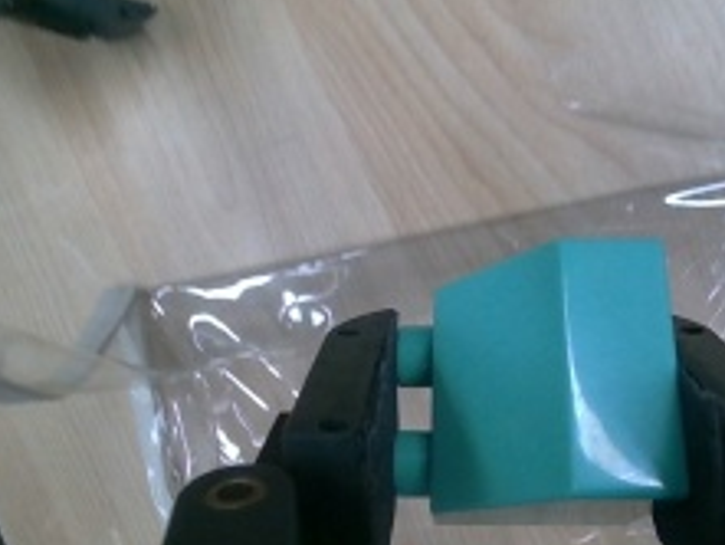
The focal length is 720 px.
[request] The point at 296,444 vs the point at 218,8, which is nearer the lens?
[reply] Looks like the point at 296,444.
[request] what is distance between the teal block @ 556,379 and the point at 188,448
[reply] Around 196 millimeters.
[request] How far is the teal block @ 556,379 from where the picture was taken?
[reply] Roughly 81 millimeters from the viewpoint.
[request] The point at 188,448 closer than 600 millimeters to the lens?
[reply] yep
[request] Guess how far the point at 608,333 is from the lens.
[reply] About 82 millimeters.
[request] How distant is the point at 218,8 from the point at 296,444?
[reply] Roughly 224 millimeters in a straight line.
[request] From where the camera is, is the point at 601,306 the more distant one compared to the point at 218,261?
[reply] nope
